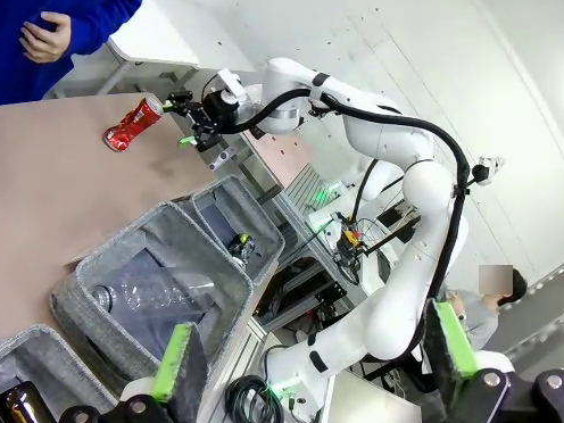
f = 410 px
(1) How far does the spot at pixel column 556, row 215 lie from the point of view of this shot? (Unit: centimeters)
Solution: ~283.7 cm
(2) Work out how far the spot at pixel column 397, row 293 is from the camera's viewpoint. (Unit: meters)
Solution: ~0.838 m
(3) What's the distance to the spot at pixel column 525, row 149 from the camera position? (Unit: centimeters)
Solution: ~278.1 cm
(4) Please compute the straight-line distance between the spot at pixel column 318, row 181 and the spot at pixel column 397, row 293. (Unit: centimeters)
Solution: ~189.6 cm
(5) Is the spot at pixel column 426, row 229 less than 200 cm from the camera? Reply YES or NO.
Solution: YES
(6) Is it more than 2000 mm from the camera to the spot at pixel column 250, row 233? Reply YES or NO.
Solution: NO
